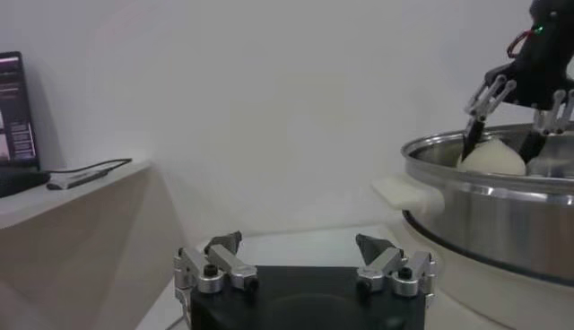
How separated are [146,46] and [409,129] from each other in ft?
1.93

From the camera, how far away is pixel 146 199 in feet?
2.25

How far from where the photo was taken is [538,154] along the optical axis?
1.245 ft

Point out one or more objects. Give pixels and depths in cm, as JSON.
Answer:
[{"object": "bun", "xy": [491, 160], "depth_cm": 36.1}]

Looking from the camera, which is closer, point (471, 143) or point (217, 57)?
point (471, 143)

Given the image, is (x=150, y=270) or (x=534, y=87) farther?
(x=150, y=270)

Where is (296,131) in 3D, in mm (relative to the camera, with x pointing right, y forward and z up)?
(17, 637, 75)

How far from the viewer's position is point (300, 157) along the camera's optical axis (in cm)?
64.7

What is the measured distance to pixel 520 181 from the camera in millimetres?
198

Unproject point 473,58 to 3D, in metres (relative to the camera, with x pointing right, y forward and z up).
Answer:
(0.375, 0.590, 0.217)

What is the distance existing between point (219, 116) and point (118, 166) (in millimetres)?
220

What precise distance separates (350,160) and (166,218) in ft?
1.46

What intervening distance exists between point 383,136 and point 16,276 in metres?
0.97

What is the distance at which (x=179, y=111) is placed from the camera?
0.64 m

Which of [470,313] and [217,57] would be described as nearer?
[470,313]

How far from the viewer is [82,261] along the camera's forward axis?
0.73 meters

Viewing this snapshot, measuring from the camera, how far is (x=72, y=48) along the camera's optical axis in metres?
0.64

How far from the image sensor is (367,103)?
0.62m
